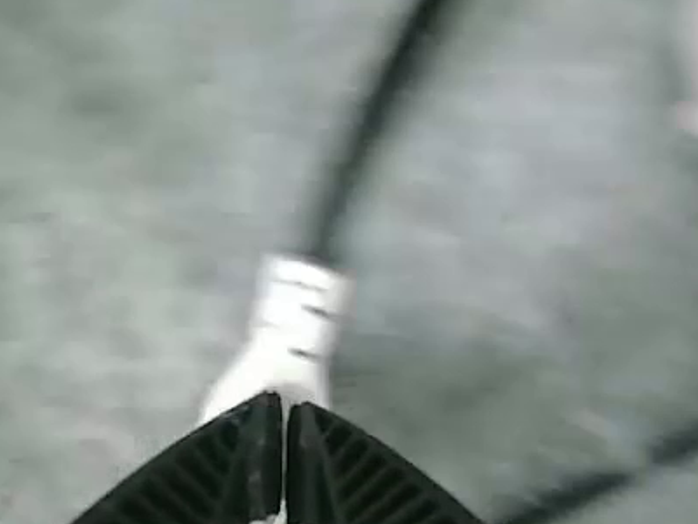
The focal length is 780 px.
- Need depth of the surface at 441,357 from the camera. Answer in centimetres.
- 12.9 cm.
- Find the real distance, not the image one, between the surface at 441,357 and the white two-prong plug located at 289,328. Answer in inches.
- 1.0 in.
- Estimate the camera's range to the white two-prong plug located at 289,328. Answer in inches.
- 5.0 in.
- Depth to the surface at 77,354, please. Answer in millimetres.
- 127 mm.
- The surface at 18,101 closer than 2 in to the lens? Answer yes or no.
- No.
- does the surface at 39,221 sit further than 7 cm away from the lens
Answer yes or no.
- Yes.
